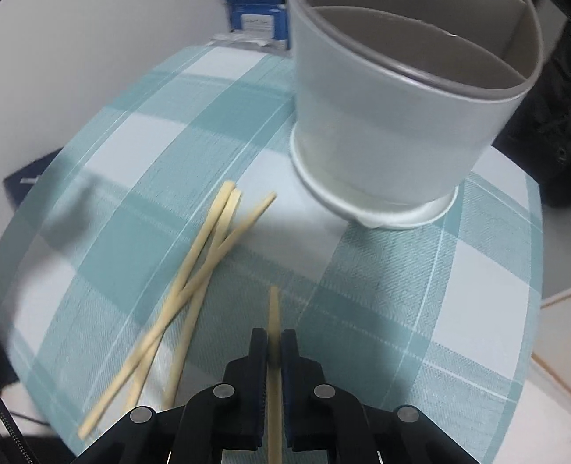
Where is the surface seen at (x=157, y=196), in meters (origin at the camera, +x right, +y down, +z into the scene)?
(-0.085, -0.026, 0.165)

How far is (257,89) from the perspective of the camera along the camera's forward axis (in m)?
0.22

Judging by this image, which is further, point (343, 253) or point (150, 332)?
point (343, 253)

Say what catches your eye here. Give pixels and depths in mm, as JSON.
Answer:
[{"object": "grey divided plastic holder", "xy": [394, 108], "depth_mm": 81}, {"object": "teal-checked table", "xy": [420, 278], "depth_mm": 140}]

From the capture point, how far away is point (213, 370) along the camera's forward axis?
11.8cm

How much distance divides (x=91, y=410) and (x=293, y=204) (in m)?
0.18

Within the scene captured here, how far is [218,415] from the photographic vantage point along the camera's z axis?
6.3 cm

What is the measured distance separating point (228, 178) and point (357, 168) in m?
0.09

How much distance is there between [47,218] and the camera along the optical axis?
0.16 meters

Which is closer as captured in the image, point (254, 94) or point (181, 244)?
point (181, 244)

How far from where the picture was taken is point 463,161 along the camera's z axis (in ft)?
0.32

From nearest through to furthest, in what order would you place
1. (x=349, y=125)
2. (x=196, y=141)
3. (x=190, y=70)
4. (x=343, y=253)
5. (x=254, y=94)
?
(x=349, y=125), (x=343, y=253), (x=196, y=141), (x=254, y=94), (x=190, y=70)

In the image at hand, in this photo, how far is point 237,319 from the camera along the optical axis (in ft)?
0.43

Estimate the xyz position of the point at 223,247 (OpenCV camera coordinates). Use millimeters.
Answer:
(-34, 8, 147)

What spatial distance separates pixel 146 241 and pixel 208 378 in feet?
0.29

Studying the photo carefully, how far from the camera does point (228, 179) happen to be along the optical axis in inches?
6.67

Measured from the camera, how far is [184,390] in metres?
0.11

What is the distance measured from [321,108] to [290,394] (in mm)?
109
